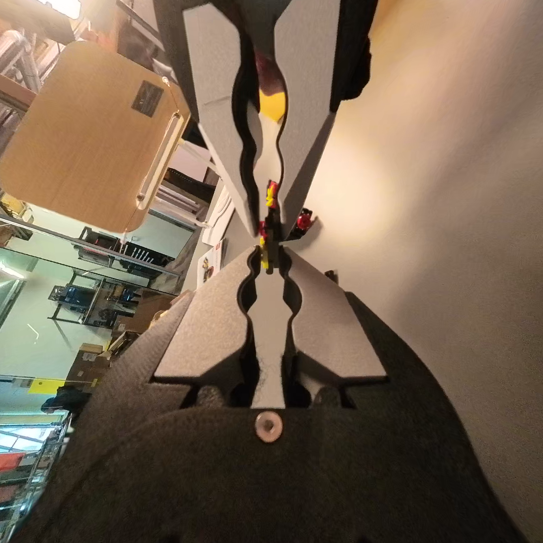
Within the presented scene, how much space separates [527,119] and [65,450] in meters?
0.240

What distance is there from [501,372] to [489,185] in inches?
4.00

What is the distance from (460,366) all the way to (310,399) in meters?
0.103

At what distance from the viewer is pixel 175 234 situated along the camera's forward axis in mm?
4357

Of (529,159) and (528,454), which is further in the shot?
(529,159)

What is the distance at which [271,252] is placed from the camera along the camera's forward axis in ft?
0.448

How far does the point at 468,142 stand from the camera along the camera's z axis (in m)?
0.150

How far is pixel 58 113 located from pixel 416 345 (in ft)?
2.117

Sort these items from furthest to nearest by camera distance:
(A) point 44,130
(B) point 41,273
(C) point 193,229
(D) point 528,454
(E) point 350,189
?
(B) point 41,273 > (C) point 193,229 > (A) point 44,130 > (E) point 350,189 > (D) point 528,454

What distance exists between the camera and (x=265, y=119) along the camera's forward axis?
0.546 metres

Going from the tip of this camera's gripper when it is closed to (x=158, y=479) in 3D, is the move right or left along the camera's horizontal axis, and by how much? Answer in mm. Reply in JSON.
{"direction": "left", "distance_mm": 21}

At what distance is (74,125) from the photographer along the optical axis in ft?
1.388

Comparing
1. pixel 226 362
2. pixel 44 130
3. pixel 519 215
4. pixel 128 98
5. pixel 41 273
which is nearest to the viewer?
pixel 226 362

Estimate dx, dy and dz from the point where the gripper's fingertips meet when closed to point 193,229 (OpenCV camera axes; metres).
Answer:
(-1.494, -0.784, 4.184)

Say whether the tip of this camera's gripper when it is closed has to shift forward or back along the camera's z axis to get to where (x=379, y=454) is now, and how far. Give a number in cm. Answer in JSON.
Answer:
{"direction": "back", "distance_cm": 10.6}

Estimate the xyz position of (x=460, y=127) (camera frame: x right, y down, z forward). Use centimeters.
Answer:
(13.1, -10.0, 15.8)

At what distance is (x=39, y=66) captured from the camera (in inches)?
129.35

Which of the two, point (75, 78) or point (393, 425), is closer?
point (393, 425)

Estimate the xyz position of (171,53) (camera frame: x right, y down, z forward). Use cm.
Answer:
(-4.6, -10.0, 10.4)

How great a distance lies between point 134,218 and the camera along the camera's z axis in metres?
0.441

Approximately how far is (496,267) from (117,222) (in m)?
0.523

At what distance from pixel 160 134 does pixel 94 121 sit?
11.3 centimetres

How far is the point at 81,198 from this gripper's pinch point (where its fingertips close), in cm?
45.4

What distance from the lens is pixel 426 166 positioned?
0.168m

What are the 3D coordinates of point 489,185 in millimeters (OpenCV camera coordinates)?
(126, -50, 132)

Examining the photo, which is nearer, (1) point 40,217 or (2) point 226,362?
(2) point 226,362

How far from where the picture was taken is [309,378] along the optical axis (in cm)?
7.1
